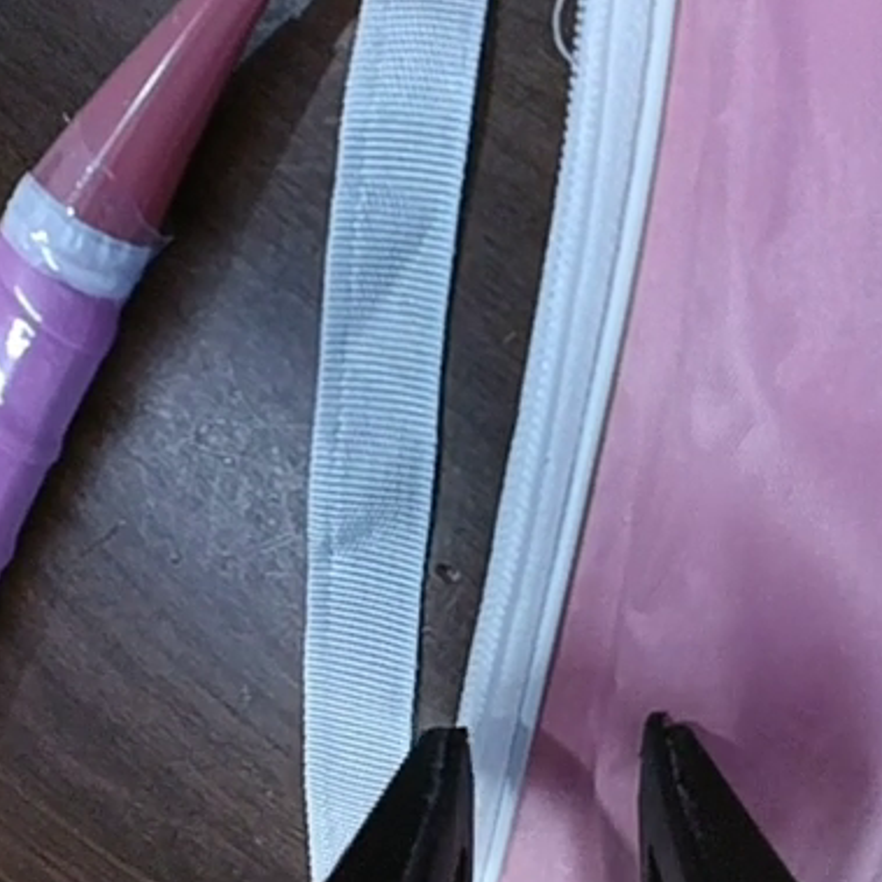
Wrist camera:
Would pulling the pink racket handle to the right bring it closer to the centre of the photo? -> Yes.
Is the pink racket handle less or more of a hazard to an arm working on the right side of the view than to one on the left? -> Less.
